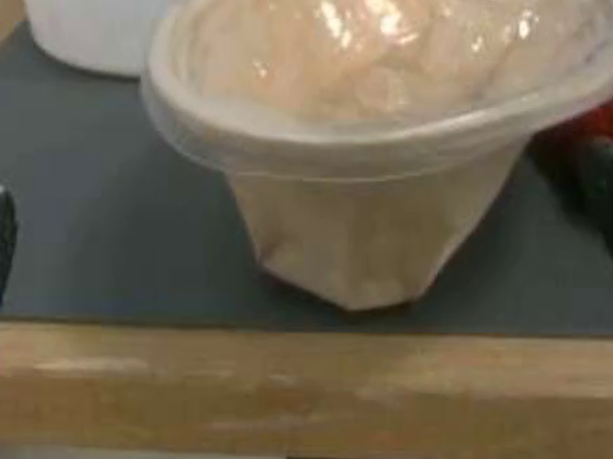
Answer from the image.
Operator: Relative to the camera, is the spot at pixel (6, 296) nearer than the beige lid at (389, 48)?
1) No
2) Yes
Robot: 2
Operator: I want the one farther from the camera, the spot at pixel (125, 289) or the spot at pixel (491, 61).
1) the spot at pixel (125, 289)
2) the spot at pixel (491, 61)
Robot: 2
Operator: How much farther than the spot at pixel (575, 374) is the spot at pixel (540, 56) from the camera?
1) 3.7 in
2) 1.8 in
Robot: 2
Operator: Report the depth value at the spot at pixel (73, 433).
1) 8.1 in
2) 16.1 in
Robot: 1
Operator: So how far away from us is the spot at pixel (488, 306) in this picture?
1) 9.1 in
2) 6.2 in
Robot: 1
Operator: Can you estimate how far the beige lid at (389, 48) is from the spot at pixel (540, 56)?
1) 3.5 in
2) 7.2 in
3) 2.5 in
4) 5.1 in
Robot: 3
